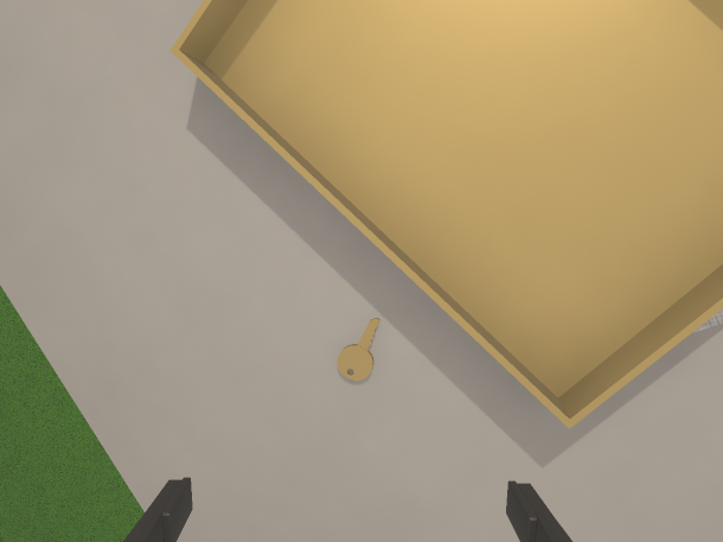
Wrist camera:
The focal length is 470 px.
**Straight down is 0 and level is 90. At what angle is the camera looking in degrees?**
13

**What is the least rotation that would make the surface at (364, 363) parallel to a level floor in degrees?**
0

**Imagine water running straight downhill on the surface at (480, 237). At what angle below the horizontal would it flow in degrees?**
0

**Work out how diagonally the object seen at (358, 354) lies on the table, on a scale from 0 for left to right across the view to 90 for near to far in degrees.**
83

